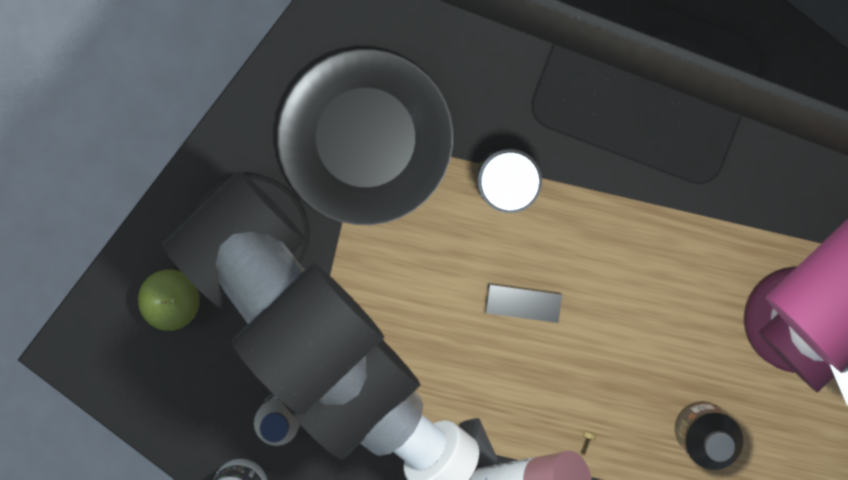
[request] Estimate how far from the lens point (389,130) is. (in feet)
[reply] 6.8 ft
[request] From where this photo was taken, how far away is the can seen at (508,180)? (in feet)
[reply] 6.5 ft
[request] Need depth of the block seen at (523,302) from the camera. (in feet)
[reply] 6.8 ft
[request] Tell me if point (577,94) is farther away than point (151,471).
[reply] No
[request] What is the depth value of point (416,263)? (in feet)
[reply] 6.9 ft
[request] Find the distance between the bottle seen at (709,435) and the camera. (in feet)
[reply] 6.5 ft
